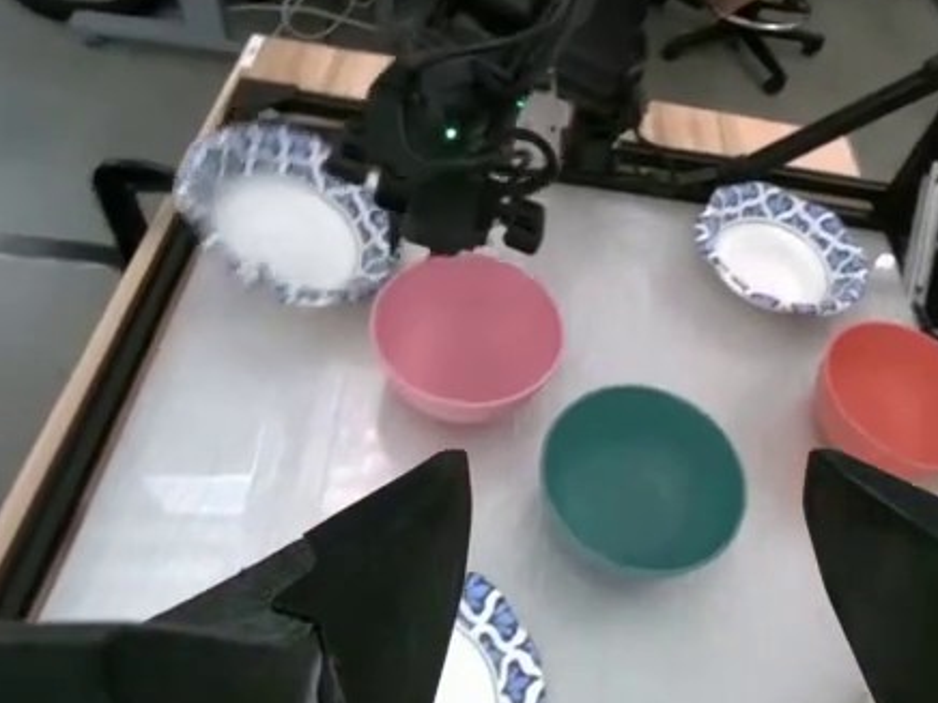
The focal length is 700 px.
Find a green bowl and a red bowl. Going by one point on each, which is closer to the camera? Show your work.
Green bowl: pixel (642, 474), depth ≈ 56.5 cm
Red bowl: pixel (904, 413), depth ≈ 66.0 cm
Compare the depths: 56.5 < 66.0
Closer to the camera: green bowl
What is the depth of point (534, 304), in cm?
59.1
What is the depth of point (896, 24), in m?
3.154
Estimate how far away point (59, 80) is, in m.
1.873
